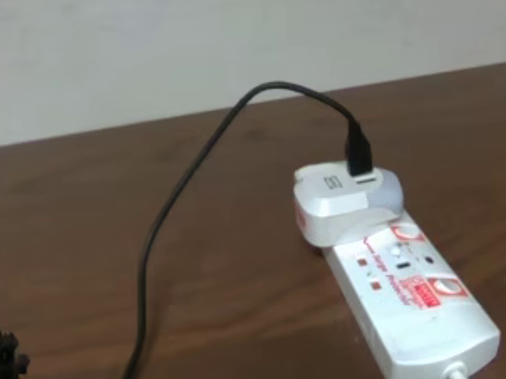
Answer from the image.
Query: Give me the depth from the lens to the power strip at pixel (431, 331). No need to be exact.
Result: approximately 28 cm
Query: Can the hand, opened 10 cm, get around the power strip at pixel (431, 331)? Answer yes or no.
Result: yes
